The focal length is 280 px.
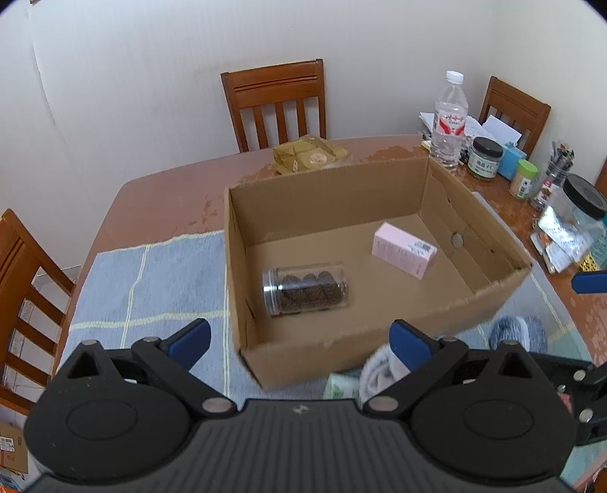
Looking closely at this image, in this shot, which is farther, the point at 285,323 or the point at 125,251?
the point at 125,251

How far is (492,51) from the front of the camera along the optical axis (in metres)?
0.855

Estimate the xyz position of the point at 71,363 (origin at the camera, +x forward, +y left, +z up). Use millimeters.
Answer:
(65, 75, -36)

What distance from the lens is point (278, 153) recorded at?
497 mm

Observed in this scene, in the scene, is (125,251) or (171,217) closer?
(125,251)

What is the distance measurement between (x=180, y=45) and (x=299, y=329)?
3.364 feet

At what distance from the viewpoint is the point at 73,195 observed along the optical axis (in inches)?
39.71

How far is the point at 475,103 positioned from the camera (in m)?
1.077

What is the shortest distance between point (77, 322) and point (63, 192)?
1122mm

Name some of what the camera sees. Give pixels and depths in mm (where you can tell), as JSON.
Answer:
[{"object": "black-lidded clear jar", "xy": [581, 216]}, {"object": "yellow bag", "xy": [309, 154], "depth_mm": 457}, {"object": "pink carton", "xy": [404, 250], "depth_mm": 326}, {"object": "water bottle", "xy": [450, 121]}, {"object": "green packet", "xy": [342, 385], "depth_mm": 237}, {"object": "open cardboard box", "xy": [382, 338]}]

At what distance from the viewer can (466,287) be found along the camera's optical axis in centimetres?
32.1

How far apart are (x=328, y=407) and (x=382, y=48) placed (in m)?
1.227

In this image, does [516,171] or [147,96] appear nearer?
[516,171]

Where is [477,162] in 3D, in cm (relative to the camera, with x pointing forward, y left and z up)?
(47.7, -36.4, 18.9)

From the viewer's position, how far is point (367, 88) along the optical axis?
3.262ft

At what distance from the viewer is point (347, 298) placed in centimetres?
31.7

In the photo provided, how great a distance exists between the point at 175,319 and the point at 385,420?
12.49 inches

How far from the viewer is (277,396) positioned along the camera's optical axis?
25.2cm
